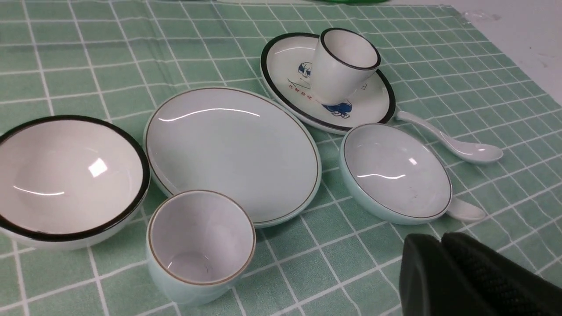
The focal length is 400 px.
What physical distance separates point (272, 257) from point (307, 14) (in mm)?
448

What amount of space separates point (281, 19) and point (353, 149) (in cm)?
28.3

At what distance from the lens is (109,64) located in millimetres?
440

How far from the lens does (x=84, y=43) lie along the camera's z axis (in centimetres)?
44.8

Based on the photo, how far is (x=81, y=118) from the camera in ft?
1.056

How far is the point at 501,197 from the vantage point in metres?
0.518

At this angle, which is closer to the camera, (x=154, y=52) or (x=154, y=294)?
(x=154, y=294)

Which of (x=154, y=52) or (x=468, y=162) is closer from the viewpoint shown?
(x=154, y=52)

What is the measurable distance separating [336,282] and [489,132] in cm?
39.7

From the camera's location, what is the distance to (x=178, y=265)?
0.316 metres

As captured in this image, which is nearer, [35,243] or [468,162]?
[35,243]

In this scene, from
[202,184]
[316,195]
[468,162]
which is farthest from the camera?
[468,162]

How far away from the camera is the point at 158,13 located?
52.5 centimetres

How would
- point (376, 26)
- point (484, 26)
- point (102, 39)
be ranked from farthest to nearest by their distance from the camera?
1. point (484, 26)
2. point (376, 26)
3. point (102, 39)

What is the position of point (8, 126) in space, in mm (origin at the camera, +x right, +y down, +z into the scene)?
(-246, -33, 356)

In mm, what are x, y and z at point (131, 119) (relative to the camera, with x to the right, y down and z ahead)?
(-154, -44, 403)

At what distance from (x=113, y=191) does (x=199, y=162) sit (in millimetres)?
94

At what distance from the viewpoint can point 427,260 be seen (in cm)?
9.9

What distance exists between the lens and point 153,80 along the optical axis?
1.465 feet

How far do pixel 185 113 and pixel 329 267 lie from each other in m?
0.213

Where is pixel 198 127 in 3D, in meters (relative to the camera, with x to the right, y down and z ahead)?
(-0.088, -0.036, 0.415)

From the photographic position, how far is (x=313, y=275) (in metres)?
0.360

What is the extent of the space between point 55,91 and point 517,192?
1.875 feet
